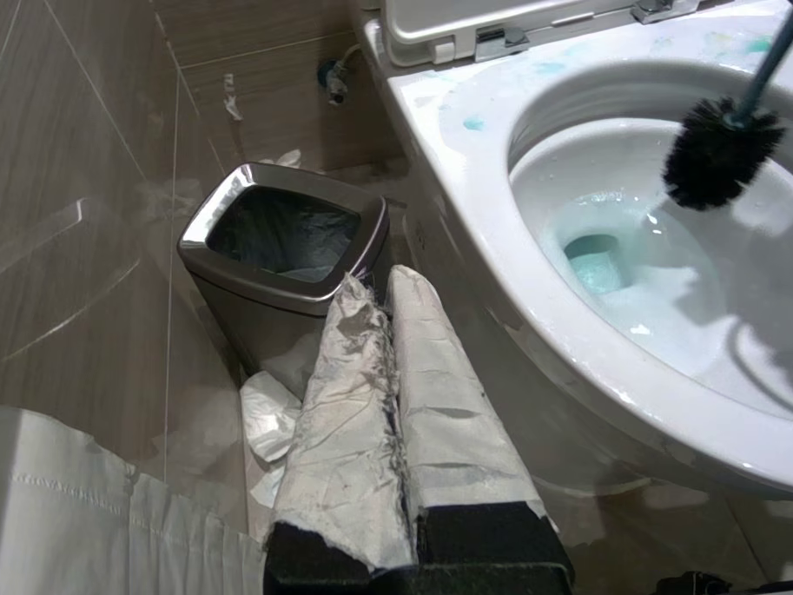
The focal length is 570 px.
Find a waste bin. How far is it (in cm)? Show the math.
Pixel: (287, 231)
Endpoints: (225, 334), (345, 183)
Apparent size = √((345 − 225)² + (334 − 183)²) = 193 px
Real size ≈ 25.4 cm
Distance from the camera = focal length × real size ÷ apparent size = 570 × 25.4 ÷ 193 = 75.0 cm
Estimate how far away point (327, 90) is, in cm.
101.2
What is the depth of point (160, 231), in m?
0.688
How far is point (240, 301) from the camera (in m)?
0.677
